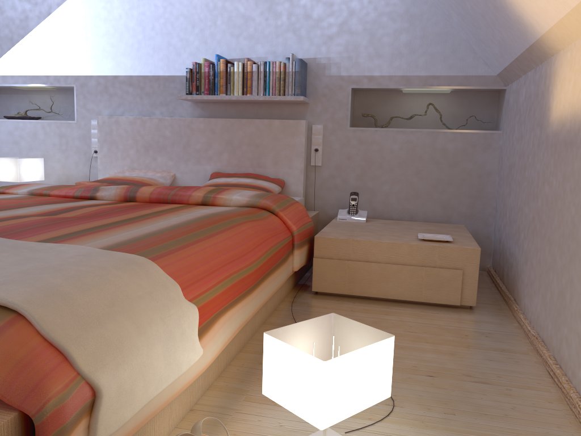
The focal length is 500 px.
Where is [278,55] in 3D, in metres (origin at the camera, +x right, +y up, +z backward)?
(-0.08, 1.16, -3.60)

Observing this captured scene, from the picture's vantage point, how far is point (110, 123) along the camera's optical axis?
3.86 meters

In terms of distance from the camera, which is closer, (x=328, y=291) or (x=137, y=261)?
(x=137, y=261)

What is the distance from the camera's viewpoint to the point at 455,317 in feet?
8.17

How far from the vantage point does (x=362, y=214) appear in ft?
11.0

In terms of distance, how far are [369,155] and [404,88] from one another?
54 cm

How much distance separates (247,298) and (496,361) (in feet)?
3.33

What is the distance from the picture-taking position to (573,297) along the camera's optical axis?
68.5 inches

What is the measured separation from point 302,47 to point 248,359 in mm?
2396

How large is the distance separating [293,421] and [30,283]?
0.85m

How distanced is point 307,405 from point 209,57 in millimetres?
3076

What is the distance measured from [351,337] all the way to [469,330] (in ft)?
3.65

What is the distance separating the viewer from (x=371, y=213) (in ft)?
11.8

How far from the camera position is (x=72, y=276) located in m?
1.14

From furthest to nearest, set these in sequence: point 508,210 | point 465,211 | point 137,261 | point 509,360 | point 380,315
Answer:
1. point 465,211
2. point 508,210
3. point 380,315
4. point 509,360
5. point 137,261

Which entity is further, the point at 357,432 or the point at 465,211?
the point at 465,211

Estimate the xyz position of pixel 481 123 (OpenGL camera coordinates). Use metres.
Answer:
(1.38, 0.68, -3.62)

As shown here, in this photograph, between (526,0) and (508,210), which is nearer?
(526,0)

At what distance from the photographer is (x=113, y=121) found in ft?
12.6

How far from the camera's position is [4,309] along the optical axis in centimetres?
97

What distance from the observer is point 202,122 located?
145 inches

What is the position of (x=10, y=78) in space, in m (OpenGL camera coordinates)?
(-2.30, 1.15, -4.13)

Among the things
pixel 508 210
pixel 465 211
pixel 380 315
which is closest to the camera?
pixel 380 315
